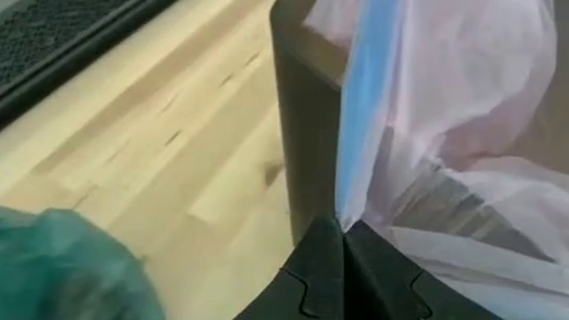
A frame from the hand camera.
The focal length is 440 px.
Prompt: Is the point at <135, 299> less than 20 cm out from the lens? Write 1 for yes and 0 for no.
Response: 0

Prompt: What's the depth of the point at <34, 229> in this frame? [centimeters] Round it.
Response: 27 cm

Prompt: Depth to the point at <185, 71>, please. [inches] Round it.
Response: 18 in

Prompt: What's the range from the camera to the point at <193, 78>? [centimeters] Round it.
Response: 45 cm

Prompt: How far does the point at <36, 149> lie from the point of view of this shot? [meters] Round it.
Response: 0.38 m

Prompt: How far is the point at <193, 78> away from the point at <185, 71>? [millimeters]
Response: 13 mm

